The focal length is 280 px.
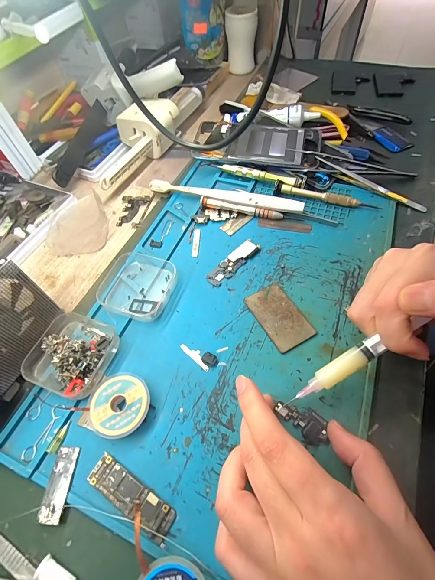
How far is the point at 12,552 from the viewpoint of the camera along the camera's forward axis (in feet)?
0.591

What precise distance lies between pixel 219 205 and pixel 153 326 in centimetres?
15.7

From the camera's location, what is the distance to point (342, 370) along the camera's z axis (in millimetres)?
198

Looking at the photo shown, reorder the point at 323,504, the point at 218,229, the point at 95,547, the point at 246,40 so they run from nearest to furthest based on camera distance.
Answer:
the point at 323,504 → the point at 95,547 → the point at 218,229 → the point at 246,40

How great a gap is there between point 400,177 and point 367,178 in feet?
0.134

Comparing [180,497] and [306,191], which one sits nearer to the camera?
[180,497]

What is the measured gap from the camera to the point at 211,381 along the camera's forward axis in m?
0.228

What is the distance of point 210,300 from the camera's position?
0.269m

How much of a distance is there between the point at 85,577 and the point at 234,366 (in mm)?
158

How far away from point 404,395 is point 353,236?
0.522 ft

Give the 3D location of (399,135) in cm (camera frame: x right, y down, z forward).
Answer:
(24.6, -21.0, 38.6)

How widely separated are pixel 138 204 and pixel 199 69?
330 millimetres

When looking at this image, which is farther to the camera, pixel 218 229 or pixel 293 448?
pixel 218 229

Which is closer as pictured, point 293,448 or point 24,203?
point 293,448

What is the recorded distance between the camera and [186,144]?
23.2 cm

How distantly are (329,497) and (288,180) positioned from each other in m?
0.303

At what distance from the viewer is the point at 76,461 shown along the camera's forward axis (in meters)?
0.203

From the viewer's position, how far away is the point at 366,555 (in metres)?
0.124

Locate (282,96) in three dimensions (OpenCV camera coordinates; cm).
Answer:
(10.2, -30.4, 44.5)

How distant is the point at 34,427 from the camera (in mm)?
220

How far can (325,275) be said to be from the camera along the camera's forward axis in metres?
0.273

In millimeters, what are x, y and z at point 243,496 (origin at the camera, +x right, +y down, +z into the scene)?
(15, 116, 160)

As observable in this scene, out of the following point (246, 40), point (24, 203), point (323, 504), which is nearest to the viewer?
point (323, 504)
